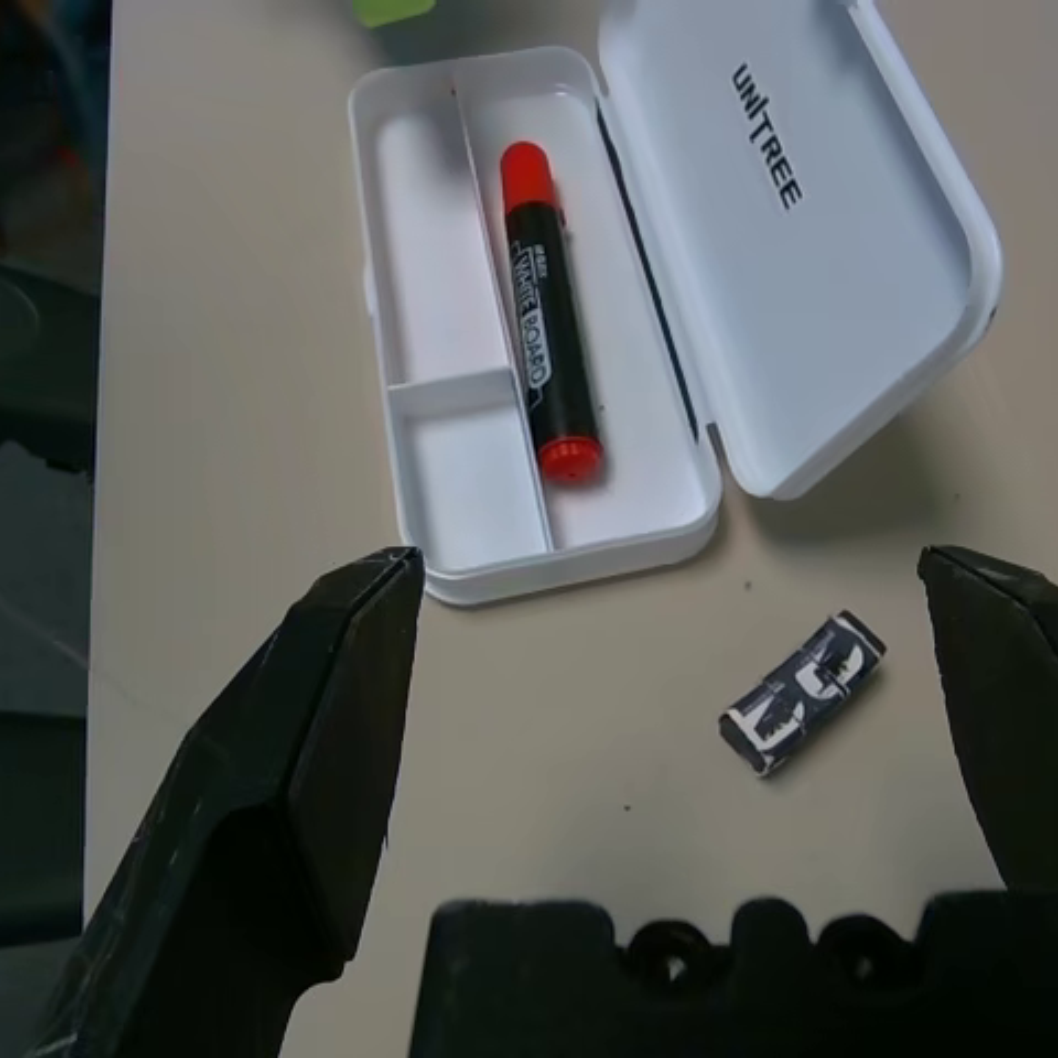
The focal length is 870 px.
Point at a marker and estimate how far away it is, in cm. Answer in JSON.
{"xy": [552, 340], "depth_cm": 24.5}
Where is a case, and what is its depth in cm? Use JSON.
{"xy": [785, 263], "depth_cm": 22.1}
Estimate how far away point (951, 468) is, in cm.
24.9
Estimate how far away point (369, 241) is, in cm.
26.8
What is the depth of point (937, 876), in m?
0.20
